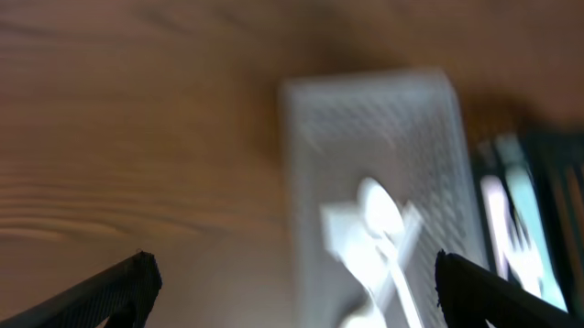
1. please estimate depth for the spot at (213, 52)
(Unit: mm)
Approximately 346 mm.
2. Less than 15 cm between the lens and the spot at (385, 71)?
No
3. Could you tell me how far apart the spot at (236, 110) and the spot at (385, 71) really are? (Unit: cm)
Straight line: 17.6 cm.
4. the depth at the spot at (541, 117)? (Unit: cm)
It's 32.9 cm away.
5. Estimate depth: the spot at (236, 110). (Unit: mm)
That's 331 mm.
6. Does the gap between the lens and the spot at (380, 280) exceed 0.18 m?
Yes
